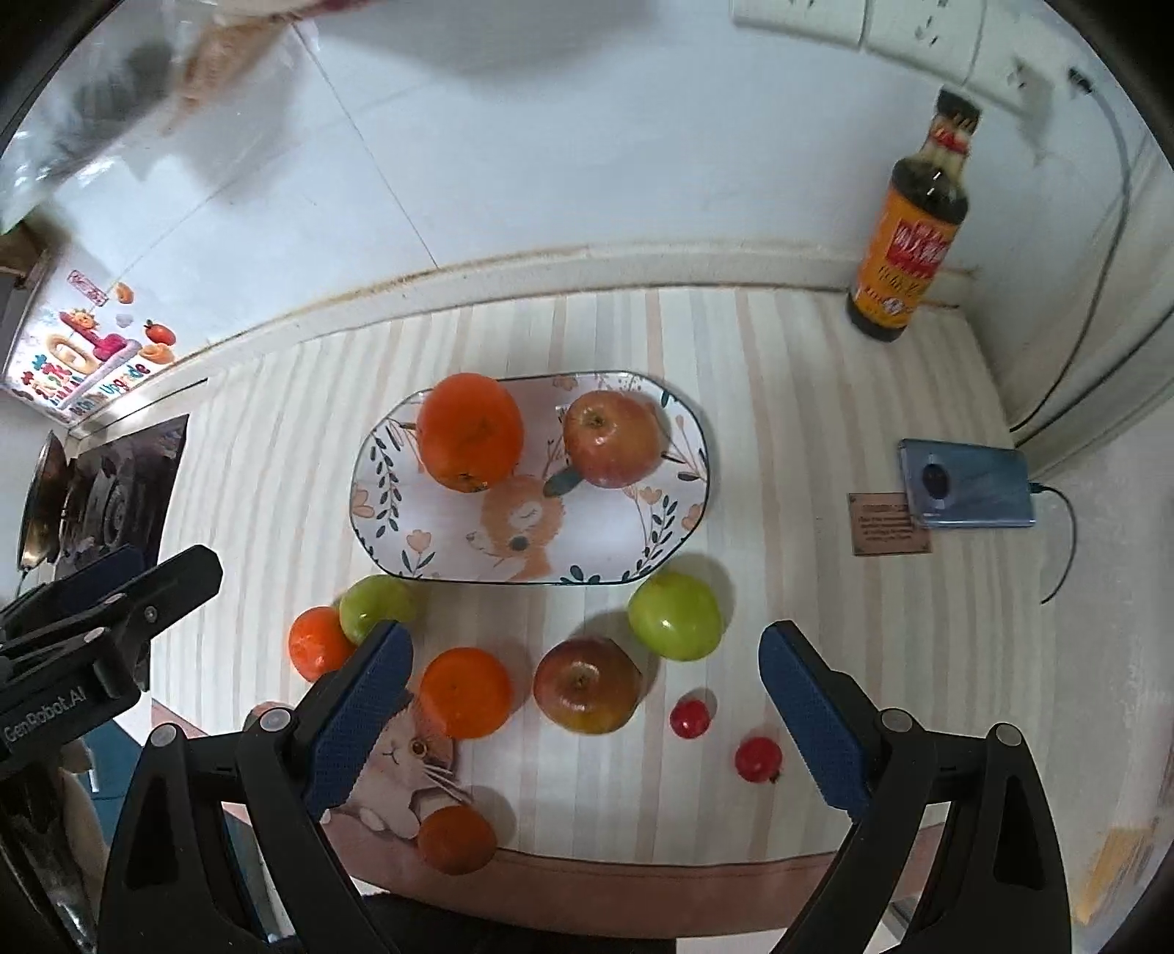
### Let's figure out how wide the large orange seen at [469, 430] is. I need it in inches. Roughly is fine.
3 inches

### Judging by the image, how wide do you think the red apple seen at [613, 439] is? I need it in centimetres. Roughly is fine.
7 centimetres

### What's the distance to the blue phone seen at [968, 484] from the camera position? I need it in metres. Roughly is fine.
0.28 metres

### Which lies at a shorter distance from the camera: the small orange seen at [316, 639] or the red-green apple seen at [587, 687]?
the red-green apple

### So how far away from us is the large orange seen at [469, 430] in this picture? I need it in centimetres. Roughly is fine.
28 centimetres

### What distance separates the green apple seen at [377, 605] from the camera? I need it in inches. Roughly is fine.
11 inches

